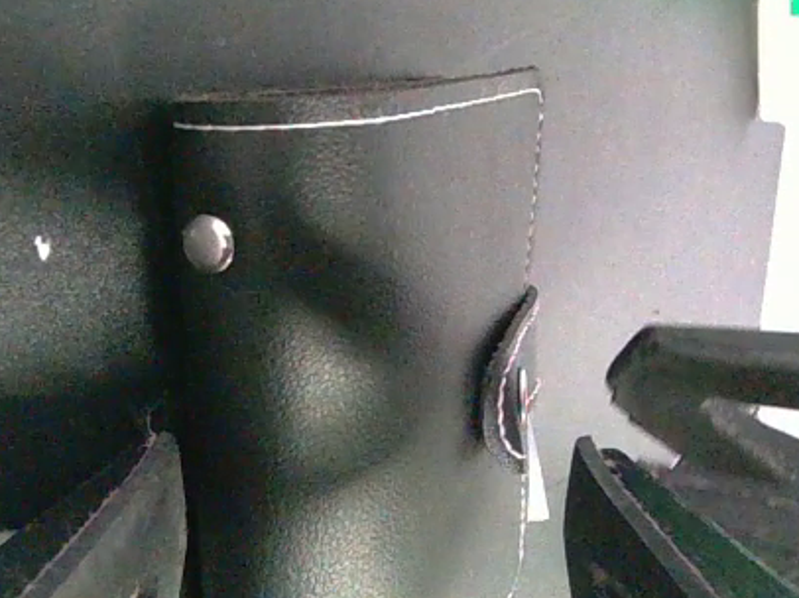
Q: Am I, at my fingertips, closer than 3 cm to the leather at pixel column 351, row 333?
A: yes
